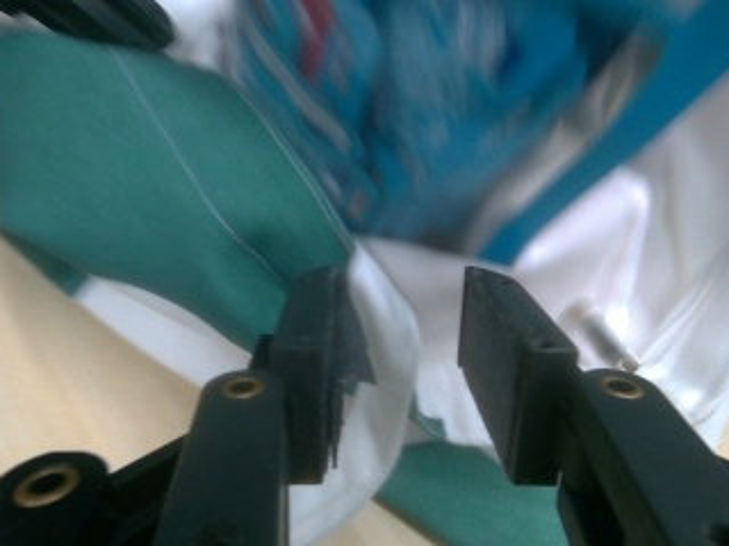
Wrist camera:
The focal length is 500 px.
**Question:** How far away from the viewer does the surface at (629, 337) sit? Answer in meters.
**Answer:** 0.241

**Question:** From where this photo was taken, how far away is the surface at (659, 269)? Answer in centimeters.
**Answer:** 25.6

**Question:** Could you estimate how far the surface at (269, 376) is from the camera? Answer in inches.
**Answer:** 2.7

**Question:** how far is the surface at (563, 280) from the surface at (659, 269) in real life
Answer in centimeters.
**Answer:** 6.4

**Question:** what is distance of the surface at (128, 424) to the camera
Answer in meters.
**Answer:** 0.183

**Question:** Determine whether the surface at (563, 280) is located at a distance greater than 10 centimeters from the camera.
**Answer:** Yes.

